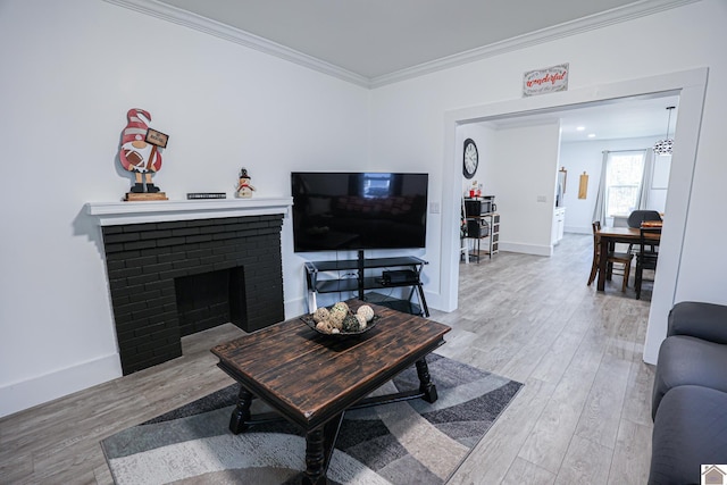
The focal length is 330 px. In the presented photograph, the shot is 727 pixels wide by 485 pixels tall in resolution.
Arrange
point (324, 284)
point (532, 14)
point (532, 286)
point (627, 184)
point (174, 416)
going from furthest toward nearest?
1. point (627, 184)
2. point (532, 286)
3. point (324, 284)
4. point (532, 14)
5. point (174, 416)

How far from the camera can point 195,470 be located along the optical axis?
5.45 ft

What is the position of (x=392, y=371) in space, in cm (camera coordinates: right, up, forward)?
(15, -68, 175)

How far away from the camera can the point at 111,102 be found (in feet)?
7.57

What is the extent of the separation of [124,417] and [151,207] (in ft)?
4.48

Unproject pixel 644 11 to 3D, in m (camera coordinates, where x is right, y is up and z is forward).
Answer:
(1.97, 1.62, 2.34)

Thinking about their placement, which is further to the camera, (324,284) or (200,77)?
(324,284)

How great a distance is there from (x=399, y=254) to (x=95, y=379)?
3.00 m

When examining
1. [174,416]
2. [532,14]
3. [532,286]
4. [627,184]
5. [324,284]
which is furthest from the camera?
[627,184]

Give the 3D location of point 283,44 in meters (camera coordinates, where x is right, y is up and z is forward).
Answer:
(-0.75, 1.84, 3.11)

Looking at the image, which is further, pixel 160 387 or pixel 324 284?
pixel 324 284

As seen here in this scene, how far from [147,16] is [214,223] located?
1543 mm

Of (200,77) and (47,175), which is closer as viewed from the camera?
(47,175)

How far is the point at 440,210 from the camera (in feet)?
12.2

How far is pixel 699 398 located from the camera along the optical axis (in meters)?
1.40

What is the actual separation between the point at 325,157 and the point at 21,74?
239 centimetres

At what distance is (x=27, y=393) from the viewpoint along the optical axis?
214 centimetres

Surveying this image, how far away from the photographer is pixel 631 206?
8562 mm

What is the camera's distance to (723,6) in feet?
6.99

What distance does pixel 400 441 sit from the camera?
1.84 meters

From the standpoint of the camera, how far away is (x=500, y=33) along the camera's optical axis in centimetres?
282

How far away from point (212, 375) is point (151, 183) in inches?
59.2

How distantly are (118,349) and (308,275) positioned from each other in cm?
168
